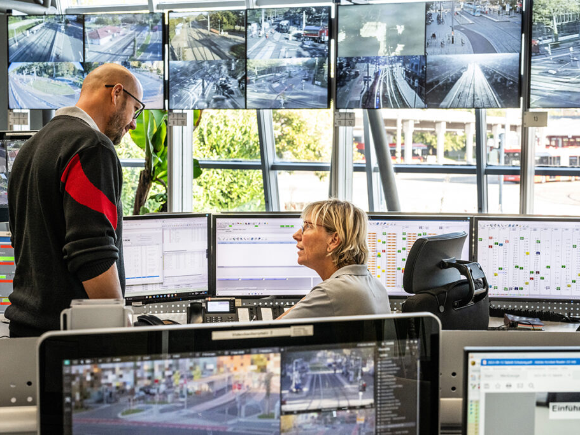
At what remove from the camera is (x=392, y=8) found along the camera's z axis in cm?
376

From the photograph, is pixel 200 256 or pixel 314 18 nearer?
pixel 200 256

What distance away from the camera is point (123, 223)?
2.96m

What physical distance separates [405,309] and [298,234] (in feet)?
2.09

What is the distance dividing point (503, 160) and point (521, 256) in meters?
3.55

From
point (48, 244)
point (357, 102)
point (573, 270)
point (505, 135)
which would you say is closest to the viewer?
point (48, 244)

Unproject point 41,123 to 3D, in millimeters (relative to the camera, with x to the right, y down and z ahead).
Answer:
(-2030, -770, 5513)

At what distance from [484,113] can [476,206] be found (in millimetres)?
903

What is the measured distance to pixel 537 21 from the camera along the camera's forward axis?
352 centimetres

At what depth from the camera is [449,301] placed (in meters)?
2.81

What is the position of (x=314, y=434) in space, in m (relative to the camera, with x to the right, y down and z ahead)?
(0.04, 0.34, 1.05)

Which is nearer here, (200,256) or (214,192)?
(200,256)

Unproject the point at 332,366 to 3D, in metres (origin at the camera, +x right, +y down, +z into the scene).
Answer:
(0.07, 0.23, 1.05)

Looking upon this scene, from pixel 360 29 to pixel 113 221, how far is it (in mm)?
2352

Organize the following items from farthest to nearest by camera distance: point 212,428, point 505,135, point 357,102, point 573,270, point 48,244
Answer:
point 505,135
point 357,102
point 573,270
point 48,244
point 212,428

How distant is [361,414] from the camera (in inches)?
42.0

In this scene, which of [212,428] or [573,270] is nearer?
[212,428]

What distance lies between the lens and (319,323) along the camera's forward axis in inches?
41.2

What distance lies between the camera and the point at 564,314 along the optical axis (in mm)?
3162

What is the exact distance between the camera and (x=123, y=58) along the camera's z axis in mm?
4237

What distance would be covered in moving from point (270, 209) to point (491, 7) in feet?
11.9

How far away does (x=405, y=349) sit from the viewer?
109 cm

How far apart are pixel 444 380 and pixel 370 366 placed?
23 centimetres
